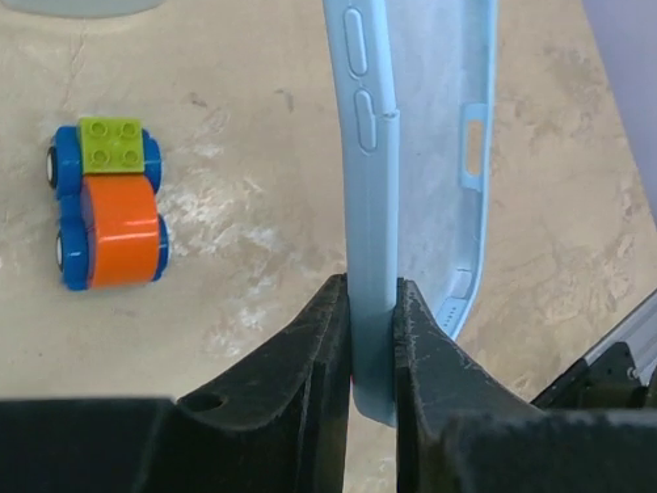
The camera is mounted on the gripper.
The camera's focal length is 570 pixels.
How far do you reckon the light-blue rubbery phone case @ column 412, row 0 is from the toy car @ column 102, row 151? Report lengths in metres.
0.234
I'm curious how wide the toy car @ column 102, row 151 is. Report lengths in metres.
0.054
longest dimension the toy car @ column 102, row 151
Report lengths in metres.
0.094
